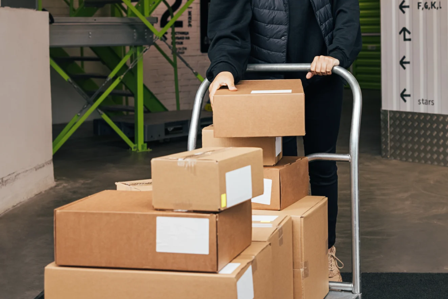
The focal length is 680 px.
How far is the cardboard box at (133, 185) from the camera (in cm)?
229.3
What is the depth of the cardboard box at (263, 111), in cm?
212.5
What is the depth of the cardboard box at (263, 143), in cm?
227.1
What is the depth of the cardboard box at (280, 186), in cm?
229.3
